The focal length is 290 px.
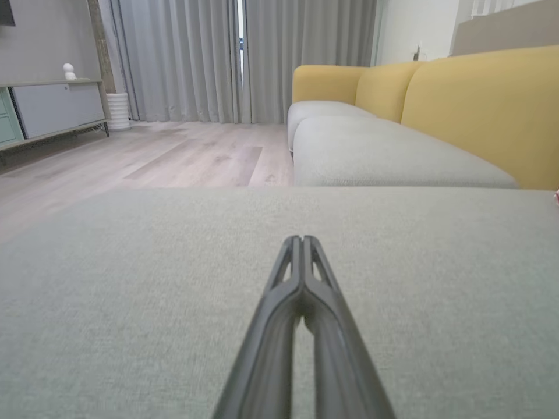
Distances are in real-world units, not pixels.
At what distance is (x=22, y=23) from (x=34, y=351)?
304.1 cm

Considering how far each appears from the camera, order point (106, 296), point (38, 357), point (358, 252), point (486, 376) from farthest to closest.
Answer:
1. point (358, 252)
2. point (106, 296)
3. point (38, 357)
4. point (486, 376)

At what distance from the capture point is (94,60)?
115.33 inches

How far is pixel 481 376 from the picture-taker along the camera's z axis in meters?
0.171

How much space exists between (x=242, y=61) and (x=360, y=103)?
5.690 ft

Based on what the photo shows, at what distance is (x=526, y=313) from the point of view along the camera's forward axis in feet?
0.692

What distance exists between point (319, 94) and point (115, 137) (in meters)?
1.970

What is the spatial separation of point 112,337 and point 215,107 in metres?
3.799

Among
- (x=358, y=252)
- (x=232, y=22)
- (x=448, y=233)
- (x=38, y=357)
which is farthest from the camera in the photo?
(x=232, y=22)

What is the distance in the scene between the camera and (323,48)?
339.0 cm

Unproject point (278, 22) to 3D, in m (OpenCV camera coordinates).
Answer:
(-0.014, -2.137, 3.298)

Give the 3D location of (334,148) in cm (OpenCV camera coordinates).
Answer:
(16.8, -18.6, 86.2)

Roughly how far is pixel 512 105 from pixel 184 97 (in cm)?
359.0

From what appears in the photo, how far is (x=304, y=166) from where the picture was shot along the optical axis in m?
0.876

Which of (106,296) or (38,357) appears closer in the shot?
(38,357)

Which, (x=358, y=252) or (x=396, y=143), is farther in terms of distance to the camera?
(x=396, y=143)

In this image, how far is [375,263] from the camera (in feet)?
0.886

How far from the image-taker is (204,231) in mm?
334

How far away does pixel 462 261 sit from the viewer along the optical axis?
270 millimetres

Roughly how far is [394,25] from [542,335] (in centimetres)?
315.1

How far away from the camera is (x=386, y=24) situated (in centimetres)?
281.4

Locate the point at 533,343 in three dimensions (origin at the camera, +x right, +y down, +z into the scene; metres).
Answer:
(0.189, 0.100, 0.189)
